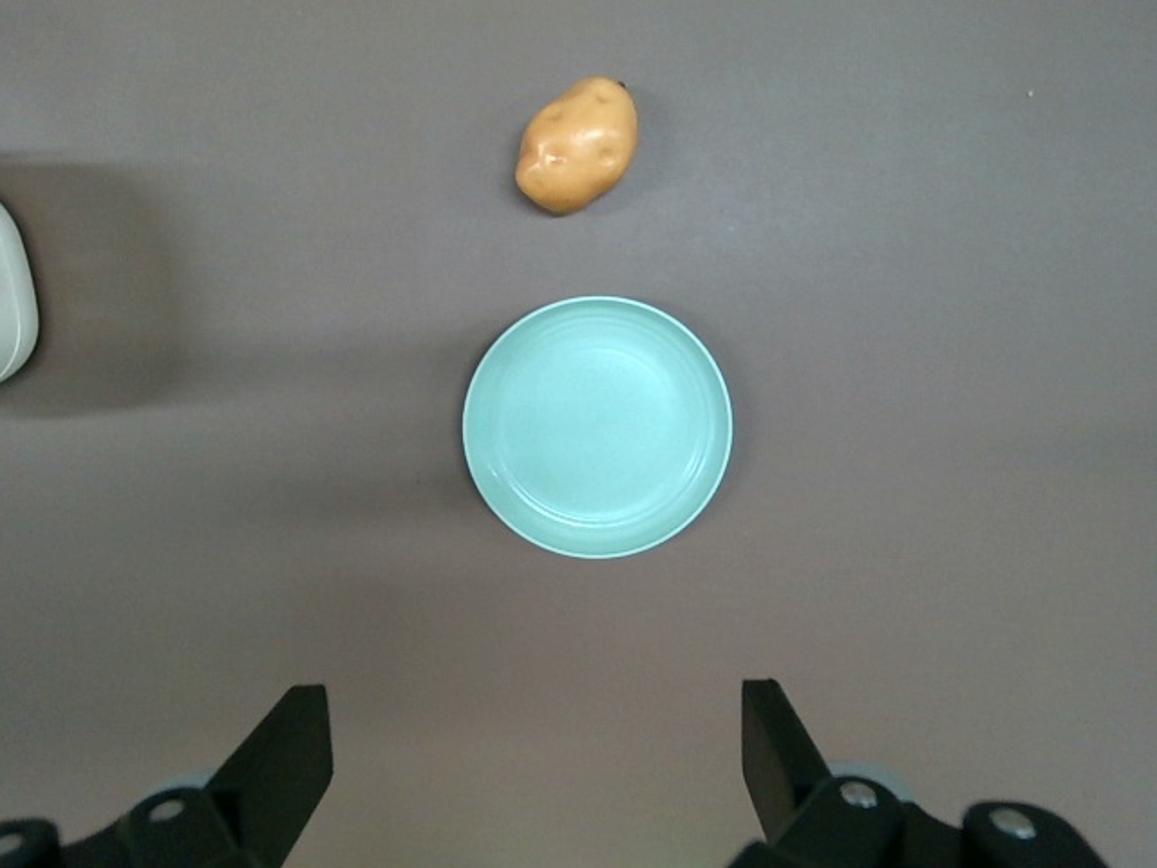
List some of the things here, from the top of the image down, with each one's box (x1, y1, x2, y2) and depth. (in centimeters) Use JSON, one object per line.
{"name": "yellow potato", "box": [515, 76, 638, 213], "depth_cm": 44.5}
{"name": "white plastic object", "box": [0, 204, 40, 382], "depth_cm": 47.9}
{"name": "turquoise plate", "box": [463, 297, 732, 559], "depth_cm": 52.5}

